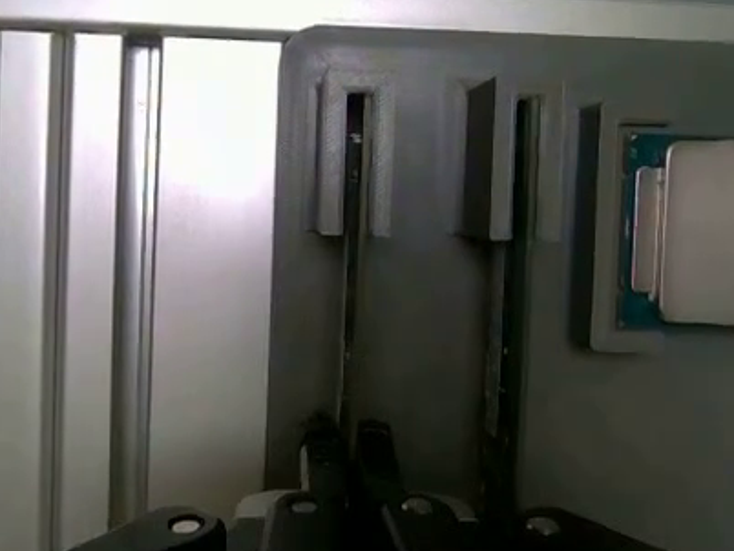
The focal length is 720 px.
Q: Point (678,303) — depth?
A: approximately 6.8 in
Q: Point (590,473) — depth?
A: approximately 7.4 in
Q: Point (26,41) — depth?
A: approximately 6.5 in
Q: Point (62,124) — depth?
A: approximately 6.7 in
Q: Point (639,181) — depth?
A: approximately 6.7 in
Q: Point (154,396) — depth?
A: approximately 6.9 in
